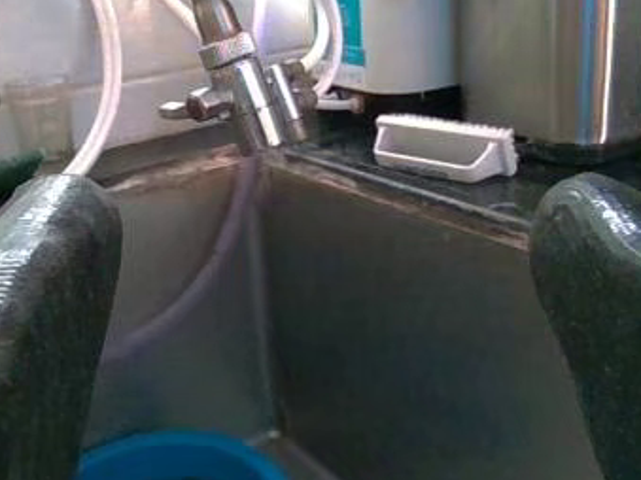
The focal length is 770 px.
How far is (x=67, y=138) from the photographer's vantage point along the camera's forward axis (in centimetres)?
46.3

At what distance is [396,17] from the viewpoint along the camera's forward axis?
17.95 inches

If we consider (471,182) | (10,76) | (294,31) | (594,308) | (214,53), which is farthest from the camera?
(294,31)

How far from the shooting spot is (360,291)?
0.44 m

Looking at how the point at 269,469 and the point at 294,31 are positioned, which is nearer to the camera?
the point at 269,469

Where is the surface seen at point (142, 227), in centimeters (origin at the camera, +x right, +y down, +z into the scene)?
(-11.1, -0.8, 46.7)

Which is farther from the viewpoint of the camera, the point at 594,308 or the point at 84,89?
the point at 84,89

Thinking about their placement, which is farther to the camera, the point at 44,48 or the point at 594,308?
the point at 44,48

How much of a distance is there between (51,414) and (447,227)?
312 mm

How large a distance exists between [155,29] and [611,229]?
1.495ft

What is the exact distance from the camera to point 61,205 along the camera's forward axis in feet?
0.29

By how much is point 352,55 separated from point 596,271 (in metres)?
0.42

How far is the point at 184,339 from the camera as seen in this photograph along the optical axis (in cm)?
50.7

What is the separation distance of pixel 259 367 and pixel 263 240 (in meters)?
0.10

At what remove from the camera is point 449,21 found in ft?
1.50

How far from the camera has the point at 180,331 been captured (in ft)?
1.65

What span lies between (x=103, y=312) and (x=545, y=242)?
0.189ft

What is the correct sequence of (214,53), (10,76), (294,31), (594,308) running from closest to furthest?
(594,308)
(214,53)
(10,76)
(294,31)

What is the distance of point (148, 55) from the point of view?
1.625 ft

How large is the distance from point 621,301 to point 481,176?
322mm

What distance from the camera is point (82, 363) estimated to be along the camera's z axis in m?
0.09

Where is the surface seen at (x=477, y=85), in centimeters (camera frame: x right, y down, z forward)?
(9.3, -9.3, 45.2)

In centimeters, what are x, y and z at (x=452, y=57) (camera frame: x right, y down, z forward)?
(8.2, -11.5, 46.8)
